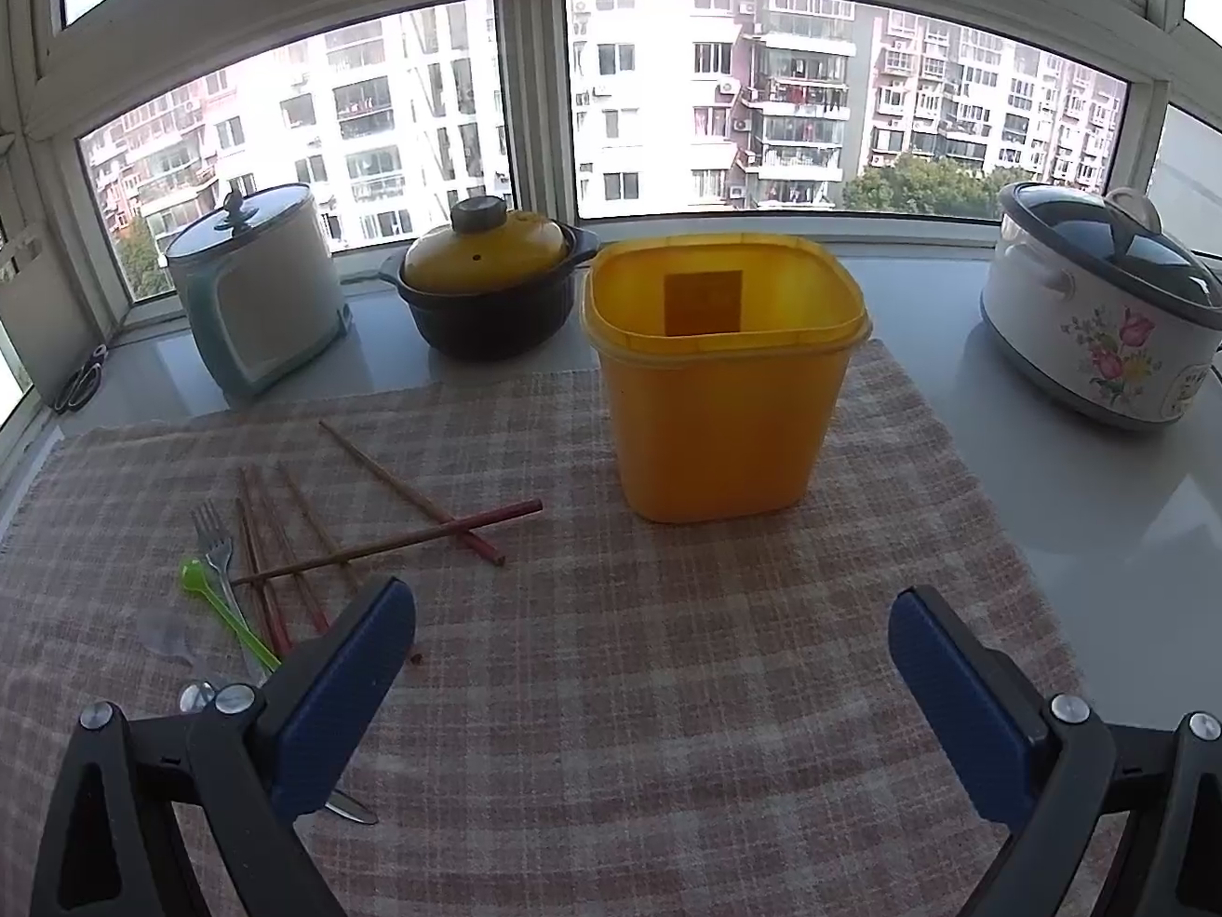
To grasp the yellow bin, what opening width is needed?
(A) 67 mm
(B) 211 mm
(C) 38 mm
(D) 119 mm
(D) 119 mm
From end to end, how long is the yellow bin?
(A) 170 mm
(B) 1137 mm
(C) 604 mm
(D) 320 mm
(A) 170 mm
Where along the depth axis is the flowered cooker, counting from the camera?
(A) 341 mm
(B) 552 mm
(A) 341 mm
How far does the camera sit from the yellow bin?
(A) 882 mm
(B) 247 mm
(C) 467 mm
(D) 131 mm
(B) 247 mm
